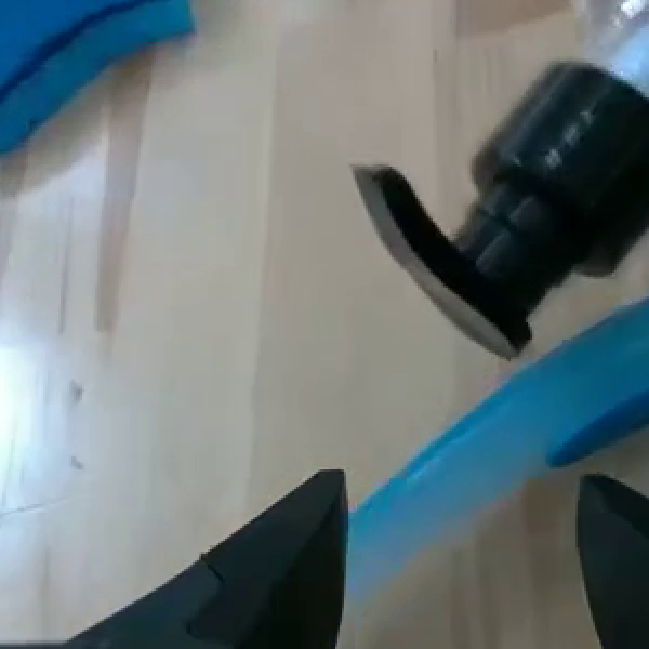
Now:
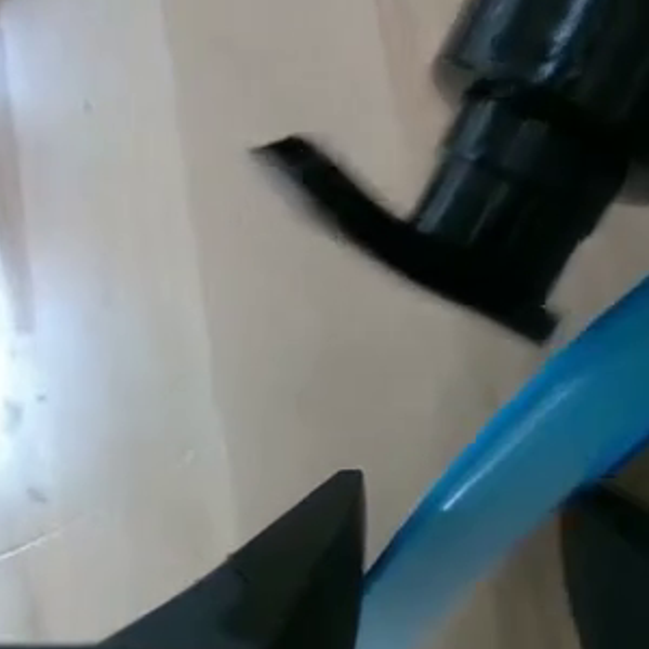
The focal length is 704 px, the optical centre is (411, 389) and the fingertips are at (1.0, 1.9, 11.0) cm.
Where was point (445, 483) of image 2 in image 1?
[421, 459]
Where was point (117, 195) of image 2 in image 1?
[205, 240]
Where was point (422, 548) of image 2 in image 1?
[391, 511]
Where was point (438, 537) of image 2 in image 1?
[405, 502]
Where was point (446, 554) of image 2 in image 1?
[412, 517]
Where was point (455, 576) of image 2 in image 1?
[416, 539]
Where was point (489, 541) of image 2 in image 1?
[446, 512]
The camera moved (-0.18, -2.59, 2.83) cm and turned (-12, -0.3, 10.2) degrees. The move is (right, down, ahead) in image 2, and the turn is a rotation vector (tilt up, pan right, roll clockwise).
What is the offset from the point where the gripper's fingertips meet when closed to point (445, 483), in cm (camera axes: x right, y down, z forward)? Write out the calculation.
Match in image 1: (421, 459)
Lens distortion: small
Without the rotation = (421, 459) rotated by (12, 0.3, -10.2) degrees = (424, 309)
Parallax in y = 309 − 483 = -174 px
Pixels from centre = 309 − 389 = -80 px
Depth = (focal length × move down − pixels from centre × move ahead) / parallax = (704 × (-2.59) − (-80) × 2.83) / (-174) = (-1823.36 − (-226.4)) / (-174) = -1596.96 / (-174) = 9.2 cm
Right of the camera = (x − centre x) × depth / focal length = (445 − 411) × 9.2 / 704 = 0.4 cm
Down from the camera = (y − centre y) × depth / focal length = (483 − 389) × 9.2 / 704 = 1.2 cm
From the fingertips = (right, down, depth) − fingertips = (0.4, 1.2, 9.2) − (1.0, 1.9, 11.0) = (-0.6, -0.7, -1.8) cm
Is that point where the fingertips would close? maybe
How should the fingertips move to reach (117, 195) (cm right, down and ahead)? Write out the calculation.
Match in image 1: (205, 240)
Lens distortion: small
Without the rotation = (205, 240) rotated by (12, 0.3, -10.2) degrees = (158, 120)
Parallax in y = 120 − 195 = -75 px
Pixels from centre = 120 − 389 = -269 px
Depth = (focal length × move down − pixels from centre × move ahead) / parallax = (704 × (-2.59) − (-269) × 2.83) / (-75) = (-1823.36 − (-761.27)) / (-75) = -1062.09 / (-75) = 14.2 cm
Right of the camera = (x − centre x) × depth / focal length = (117 − 411) × 14.2 / 704 = -5.9 cm
Down from the camera = (y − centre y) × depth / focal length = (195 − 389) × 14.2 / 704 = -3.9 cm
From the fingertips = (right, down, depth) − fingertips = (-5.9, -3.9, 14.2) − (1.0, 1.9, 11.0) = (-6.9, -5.8, 3.2) cm
Is that point where the fingertips would close? no
